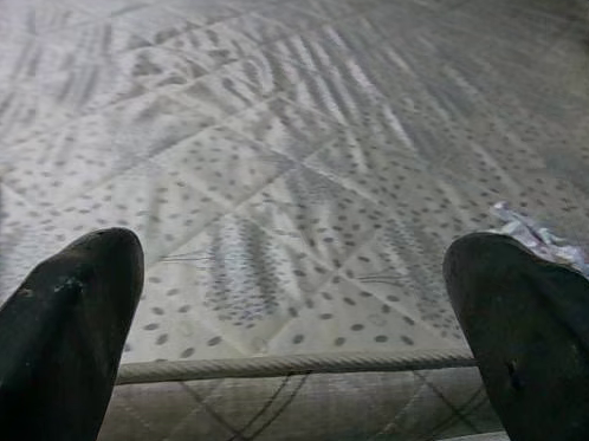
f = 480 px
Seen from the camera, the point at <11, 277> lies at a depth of 11.8 in.
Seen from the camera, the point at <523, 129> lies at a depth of 23.0 in.
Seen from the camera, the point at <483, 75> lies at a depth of 27.5 in.
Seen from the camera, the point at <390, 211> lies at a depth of 16.5 in.
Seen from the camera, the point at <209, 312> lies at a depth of 12.1 in.
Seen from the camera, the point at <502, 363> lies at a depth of 3.2 in.
